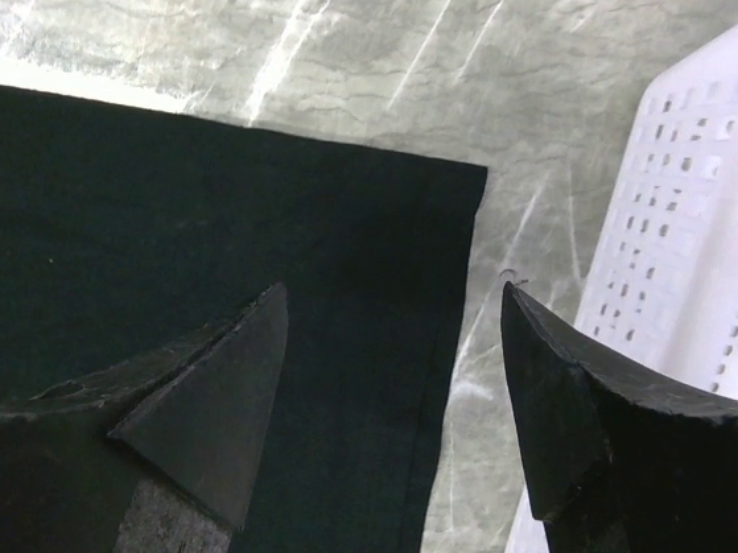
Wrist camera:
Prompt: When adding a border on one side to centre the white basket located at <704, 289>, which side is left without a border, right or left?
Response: Left

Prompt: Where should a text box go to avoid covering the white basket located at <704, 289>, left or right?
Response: Left

